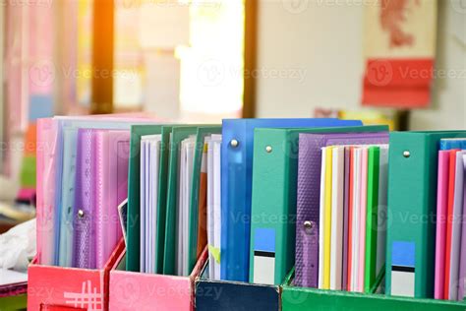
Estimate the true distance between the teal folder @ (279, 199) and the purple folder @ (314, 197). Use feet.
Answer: 0.2
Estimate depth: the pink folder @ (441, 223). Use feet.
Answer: 5.7
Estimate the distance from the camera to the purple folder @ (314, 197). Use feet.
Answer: 6.0
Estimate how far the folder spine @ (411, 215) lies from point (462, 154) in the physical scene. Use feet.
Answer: 0.4
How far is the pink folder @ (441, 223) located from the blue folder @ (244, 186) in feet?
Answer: 1.0
